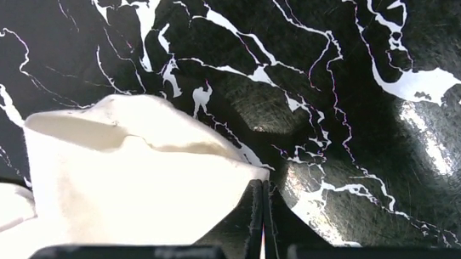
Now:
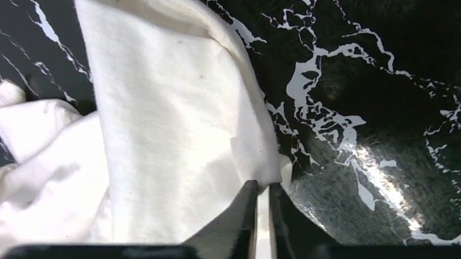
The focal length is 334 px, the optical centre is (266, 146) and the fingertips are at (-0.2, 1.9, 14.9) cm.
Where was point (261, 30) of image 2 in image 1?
[270, 158]
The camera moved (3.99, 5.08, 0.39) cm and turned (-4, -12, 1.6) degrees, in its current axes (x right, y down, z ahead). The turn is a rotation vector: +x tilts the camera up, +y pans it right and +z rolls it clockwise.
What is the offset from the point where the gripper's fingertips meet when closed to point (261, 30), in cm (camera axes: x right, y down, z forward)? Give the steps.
In image 1: (270, 158)
Lens distortion: small
Without the rotation = (270, 158) rotated by (4, 12, -1.6) degrees = (341, 133)
Shift in y = 133 - 30 = 103 px
Pixels from centre = 133 - 146 = -13 px
Depth = (focal length * move down - pixels from centre * move ahead) / shift = (334 * 5.08 - (-13) * 0.39) / 103 = (1696.72 - (-5.07)) / 103 = 1701.79 / 103 = 16.5 cm
Right of the camera = (x - centre x) * depth / focal length = (261 - 266) * 16.5 / 334 = -0.2 cm
Down from the camera = (y - centre y) * depth / focal length = (30 - 146) * 16.5 / 334 = -5.7 cm
From the fingertips = (right, down, depth) - fingertips = (-0.2, -5.7, 16.5) - (-0.2, 1.9, 14.9) = (0.0, -7.6, 1.6) cm
Between the fingers? no
